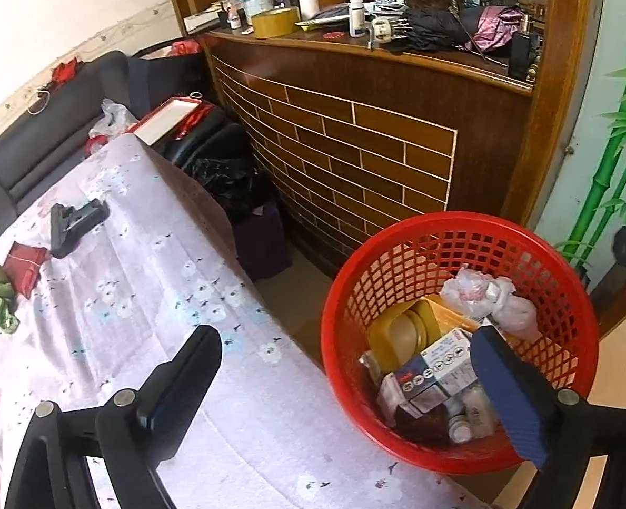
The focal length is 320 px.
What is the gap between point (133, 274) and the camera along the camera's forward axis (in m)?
0.33

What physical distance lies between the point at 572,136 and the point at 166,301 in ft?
2.07

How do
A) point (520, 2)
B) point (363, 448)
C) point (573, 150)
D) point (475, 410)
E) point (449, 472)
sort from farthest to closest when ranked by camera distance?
1. point (573, 150)
2. point (520, 2)
3. point (475, 410)
4. point (363, 448)
5. point (449, 472)

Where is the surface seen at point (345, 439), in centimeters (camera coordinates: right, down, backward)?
(2.0, 13.0, -20.0)

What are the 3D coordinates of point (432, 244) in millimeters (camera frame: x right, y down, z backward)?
(106, -9, -274)

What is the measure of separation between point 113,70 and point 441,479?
1.62 meters

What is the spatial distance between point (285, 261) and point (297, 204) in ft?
0.82

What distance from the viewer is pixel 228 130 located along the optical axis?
40.00 inches

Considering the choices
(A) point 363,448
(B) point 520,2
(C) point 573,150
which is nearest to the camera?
(A) point 363,448

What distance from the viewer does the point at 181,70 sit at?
1042mm

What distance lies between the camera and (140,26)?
1.14 metres

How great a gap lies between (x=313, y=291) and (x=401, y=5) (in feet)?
3.05

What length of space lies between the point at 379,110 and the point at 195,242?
38.1 centimetres

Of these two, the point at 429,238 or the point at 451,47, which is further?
the point at 451,47

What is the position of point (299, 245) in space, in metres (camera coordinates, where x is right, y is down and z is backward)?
(-0.051, -0.034, -1.216)

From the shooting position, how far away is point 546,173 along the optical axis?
1.182 feet

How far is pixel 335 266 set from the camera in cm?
110.2

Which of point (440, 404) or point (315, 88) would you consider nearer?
point (440, 404)

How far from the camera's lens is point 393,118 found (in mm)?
507

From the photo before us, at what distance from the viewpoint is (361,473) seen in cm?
18.2

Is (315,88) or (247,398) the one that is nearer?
(247,398)

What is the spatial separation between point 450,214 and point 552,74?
239 mm

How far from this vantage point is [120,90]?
106.5 centimetres
